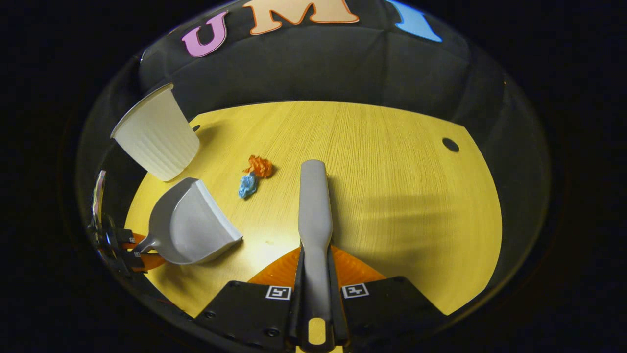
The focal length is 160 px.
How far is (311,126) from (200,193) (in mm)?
329

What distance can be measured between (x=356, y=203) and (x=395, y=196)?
0.07 m

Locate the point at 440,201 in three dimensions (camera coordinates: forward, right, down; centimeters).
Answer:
(22.9, 24.2, 4.6)

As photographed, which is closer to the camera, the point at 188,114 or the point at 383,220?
the point at 383,220

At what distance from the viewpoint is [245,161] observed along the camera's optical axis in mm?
330

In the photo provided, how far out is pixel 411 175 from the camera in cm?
26.9

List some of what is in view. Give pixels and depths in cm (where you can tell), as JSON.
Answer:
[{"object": "broom", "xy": [315, 206]}, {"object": "dustpan", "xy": [193, 228], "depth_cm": 24.1}, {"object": "trash", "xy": [251, 178], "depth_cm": 27.3}, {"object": "bin", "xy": [156, 137]}]

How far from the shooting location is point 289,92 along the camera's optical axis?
487 millimetres

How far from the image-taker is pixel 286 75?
41.9 cm

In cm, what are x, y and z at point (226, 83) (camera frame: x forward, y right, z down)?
(44.8, -36.1, -44.9)

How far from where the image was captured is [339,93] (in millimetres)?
462

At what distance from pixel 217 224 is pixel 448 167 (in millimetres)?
518

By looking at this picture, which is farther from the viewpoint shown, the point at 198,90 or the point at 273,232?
the point at 198,90

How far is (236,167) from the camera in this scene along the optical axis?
1.058 ft

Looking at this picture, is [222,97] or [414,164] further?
[222,97]

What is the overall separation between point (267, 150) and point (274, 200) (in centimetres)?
14.3

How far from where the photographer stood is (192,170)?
0.34 m

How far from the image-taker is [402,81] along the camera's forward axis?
1.157 ft
